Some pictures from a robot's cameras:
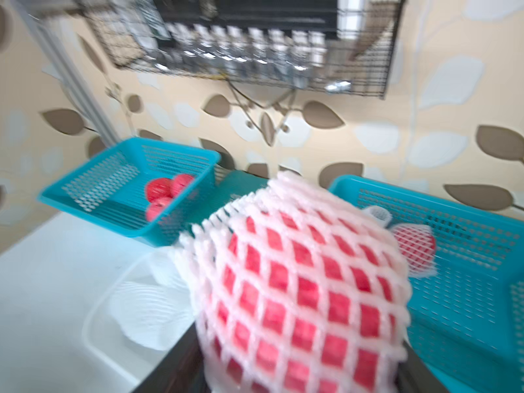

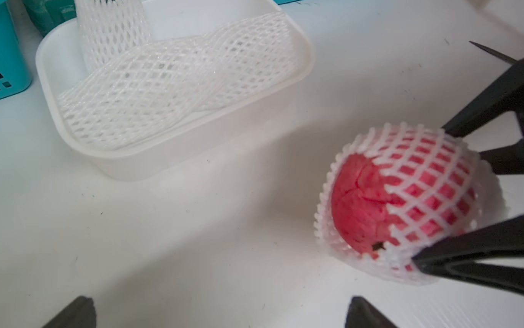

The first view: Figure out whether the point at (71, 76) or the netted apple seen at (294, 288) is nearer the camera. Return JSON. {"value": "netted apple seen at (294, 288)"}
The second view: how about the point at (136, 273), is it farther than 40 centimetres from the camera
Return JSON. {"value": false}
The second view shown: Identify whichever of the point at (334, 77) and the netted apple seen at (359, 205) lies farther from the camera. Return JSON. {"value": "point at (334, 77)"}
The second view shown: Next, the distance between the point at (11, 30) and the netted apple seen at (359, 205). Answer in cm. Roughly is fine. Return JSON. {"value_cm": 31}
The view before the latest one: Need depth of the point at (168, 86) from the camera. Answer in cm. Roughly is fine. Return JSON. {"value_cm": 55}
